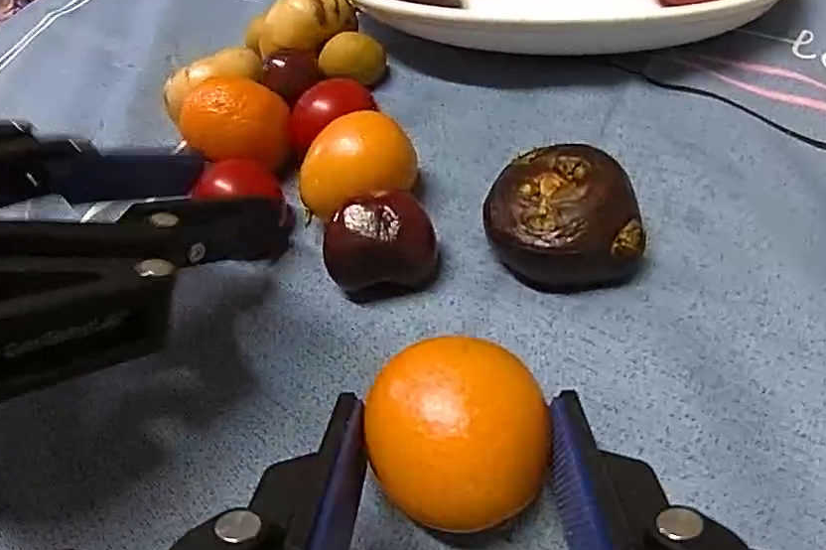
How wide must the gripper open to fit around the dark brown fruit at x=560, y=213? 42 mm
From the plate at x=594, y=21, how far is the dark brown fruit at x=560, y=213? 85 mm
